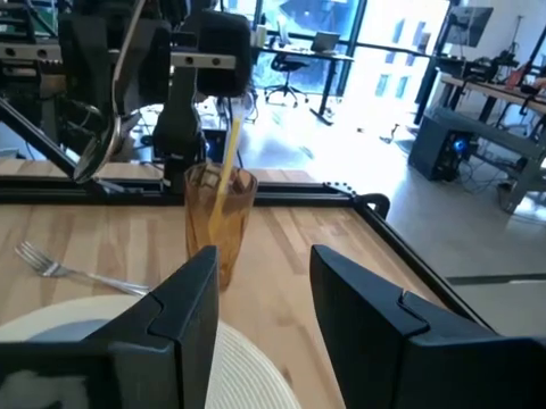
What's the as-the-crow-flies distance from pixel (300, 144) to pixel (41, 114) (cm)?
253.7 centimetres.
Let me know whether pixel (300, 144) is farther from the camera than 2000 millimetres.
Yes.
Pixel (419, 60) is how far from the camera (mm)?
4657 millimetres.
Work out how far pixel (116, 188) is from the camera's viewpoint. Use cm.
63.0 centimetres.
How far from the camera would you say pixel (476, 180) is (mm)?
3504 millimetres.
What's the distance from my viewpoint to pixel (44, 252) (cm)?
49.3 centimetres.
